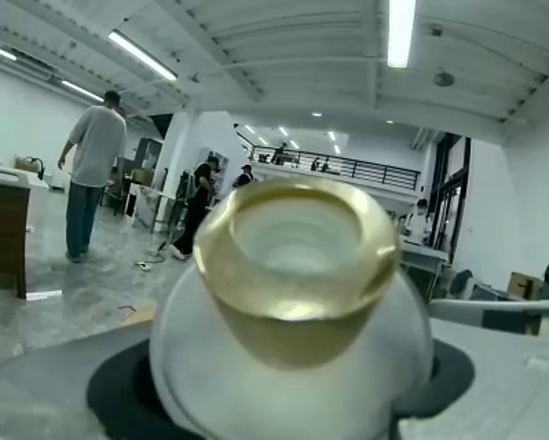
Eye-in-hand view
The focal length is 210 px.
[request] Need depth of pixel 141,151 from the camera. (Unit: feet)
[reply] The depth is 15.1 ft.
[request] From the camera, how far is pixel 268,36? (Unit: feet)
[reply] Pixel 268,36 sits about 5.9 ft away.
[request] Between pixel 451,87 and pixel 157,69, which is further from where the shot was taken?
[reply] Pixel 157,69, it's more distant.
